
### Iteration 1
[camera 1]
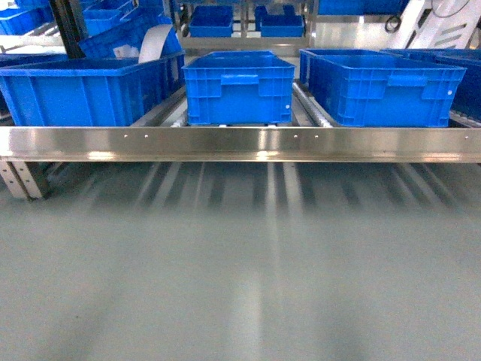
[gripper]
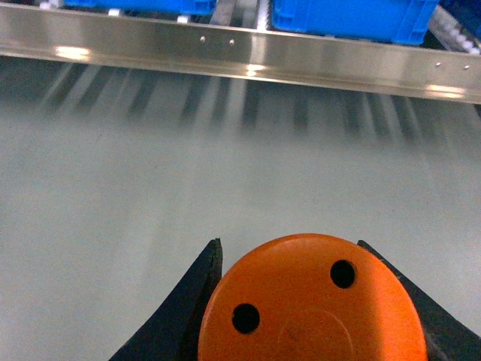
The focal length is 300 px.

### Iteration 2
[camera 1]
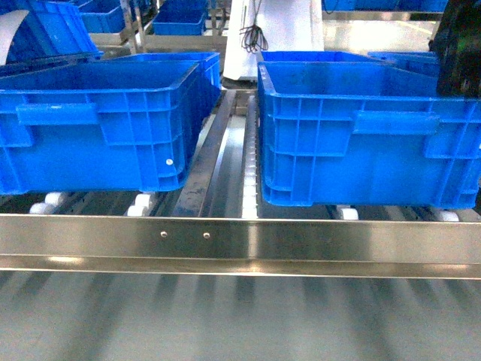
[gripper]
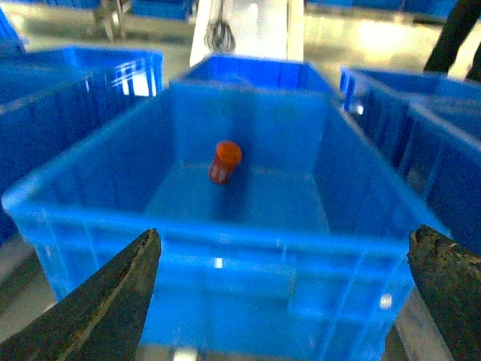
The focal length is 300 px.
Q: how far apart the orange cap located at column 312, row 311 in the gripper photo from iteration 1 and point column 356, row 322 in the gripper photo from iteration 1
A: ~0.4 inches
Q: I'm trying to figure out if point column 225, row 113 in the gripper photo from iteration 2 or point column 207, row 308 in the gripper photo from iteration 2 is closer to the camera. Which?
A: Point column 207, row 308 in the gripper photo from iteration 2
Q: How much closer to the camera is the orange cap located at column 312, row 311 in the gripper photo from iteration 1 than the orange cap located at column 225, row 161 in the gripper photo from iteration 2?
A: 18.6 inches
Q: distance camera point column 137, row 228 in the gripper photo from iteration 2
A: ~7.7 inches
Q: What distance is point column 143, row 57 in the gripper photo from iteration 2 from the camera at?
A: ~34.2 inches
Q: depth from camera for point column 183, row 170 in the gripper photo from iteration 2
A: ~23.8 inches
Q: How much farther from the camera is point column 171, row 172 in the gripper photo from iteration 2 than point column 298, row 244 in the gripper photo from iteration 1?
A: 20.6 inches
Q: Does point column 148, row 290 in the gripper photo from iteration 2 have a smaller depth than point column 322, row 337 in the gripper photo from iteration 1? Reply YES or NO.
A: NO
